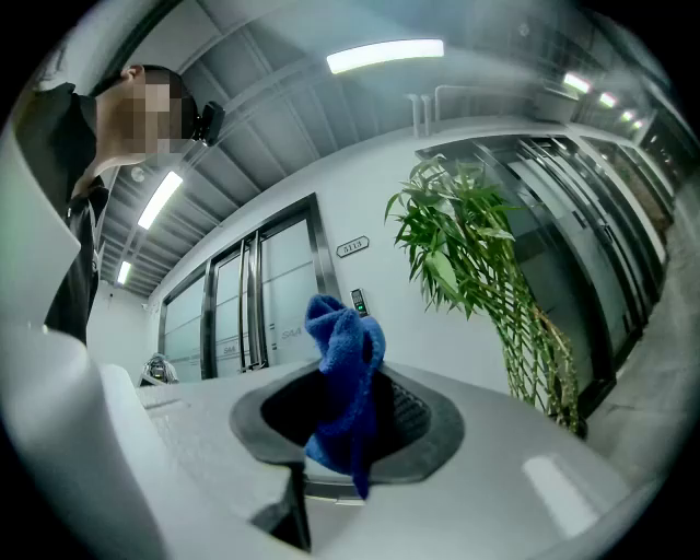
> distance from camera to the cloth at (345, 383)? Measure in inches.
3.2
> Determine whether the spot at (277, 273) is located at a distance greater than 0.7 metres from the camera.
yes
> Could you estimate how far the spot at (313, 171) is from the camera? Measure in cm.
181.2
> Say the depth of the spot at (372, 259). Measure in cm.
114.7
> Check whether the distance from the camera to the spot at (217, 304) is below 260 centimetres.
yes
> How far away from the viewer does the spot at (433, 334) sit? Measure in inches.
33.9
